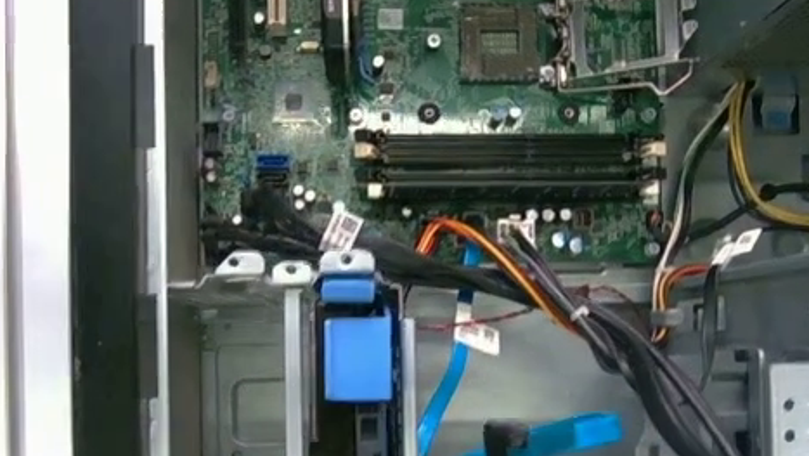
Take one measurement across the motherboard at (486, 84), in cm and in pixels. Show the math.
Actual size ≈ 23.0 cm
Edges: (200, 84), (645, 84)
Size in the image = 645 - 200 = 445 px
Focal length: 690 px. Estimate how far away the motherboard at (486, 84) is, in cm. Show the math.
Depth = focal length · actual size / size in the image = 690 · 23.0 / 445 = 35.7 cm
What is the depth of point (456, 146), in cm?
35.6
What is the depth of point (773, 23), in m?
0.291
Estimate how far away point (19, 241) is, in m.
0.376
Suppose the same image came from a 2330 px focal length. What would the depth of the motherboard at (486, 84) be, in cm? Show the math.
Depth = focal length · actual size / size in the image = 2330 · 23.0 / 445 = 120.4 cm
